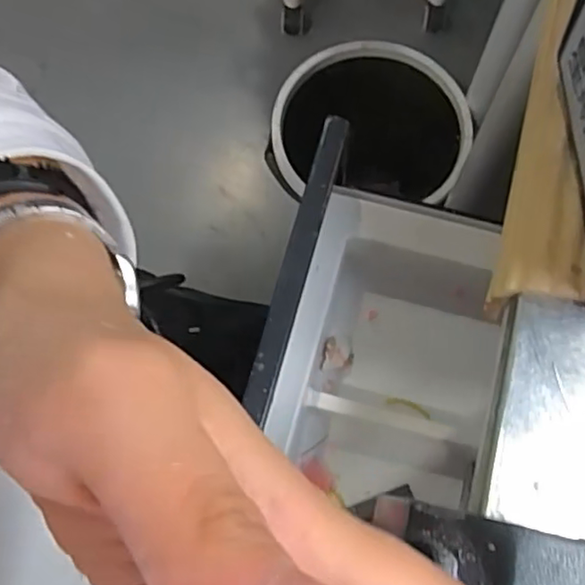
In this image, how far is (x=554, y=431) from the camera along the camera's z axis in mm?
246

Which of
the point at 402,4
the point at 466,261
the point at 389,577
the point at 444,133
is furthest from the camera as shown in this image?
the point at 402,4

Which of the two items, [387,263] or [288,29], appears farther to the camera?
[288,29]

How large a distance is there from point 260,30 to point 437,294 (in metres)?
0.98

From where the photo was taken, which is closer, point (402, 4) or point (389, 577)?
point (389, 577)

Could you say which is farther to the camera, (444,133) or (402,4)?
(402,4)

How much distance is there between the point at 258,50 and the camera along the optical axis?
1.25m

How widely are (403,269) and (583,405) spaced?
19.4 cm

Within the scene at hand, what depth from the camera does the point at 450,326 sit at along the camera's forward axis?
43.9 centimetres

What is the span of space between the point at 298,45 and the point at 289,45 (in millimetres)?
19

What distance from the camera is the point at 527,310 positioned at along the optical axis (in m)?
0.26

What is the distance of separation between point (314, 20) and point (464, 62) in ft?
1.02

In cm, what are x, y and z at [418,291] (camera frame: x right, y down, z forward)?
(9.2, 0.0, 43.4)

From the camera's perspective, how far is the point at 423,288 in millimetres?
432

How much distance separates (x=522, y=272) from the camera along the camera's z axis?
0.26 metres

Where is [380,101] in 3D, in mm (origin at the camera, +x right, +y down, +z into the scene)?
(129, -269, 871)

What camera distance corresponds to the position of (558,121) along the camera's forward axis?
291mm

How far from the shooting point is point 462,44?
3.992 feet

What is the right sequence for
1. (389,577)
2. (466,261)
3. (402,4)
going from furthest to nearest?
(402,4) → (466,261) → (389,577)

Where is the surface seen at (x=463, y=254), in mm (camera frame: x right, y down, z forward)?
(117, -25, 409)

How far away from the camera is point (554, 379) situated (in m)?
0.25

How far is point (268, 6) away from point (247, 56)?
3.98 inches

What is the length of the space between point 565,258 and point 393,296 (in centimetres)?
18.7
